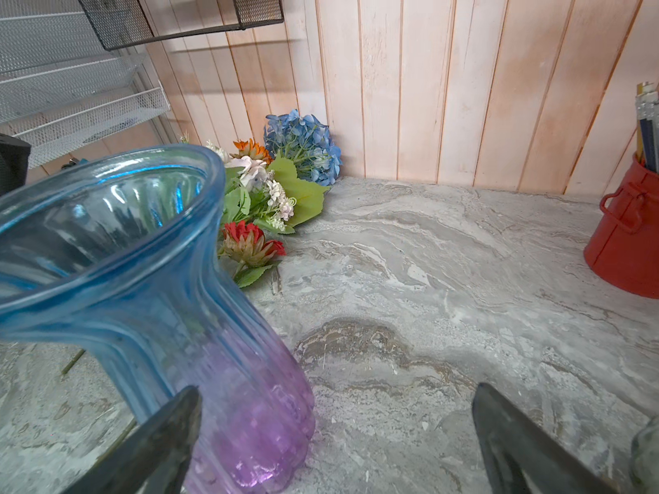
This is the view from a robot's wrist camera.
From where this photo was taken, how far away is the point at (504, 252)? Roughly 35.2 centimetres.
Work out how far the point at (143, 180) is from the camera's viewpoint. Somewhere near 14.8 centimetres.
60 centimetres: is the point at (632, 244) farther than that from the camera? Reply YES or NO. NO.
Say whether the point at (582, 218) is located less than 20 centimetres from the camera that shot this. Reply YES or NO. NO.
What's the depth of the point at (464, 263) in this frame? 34.8 centimetres from the camera.
Give the depth of the point at (569, 238) relative to the camera. Depth: 35.1 centimetres.
Can you tell how far the point at (309, 373) is from the camera? Estimated at 27.5 centimetres.
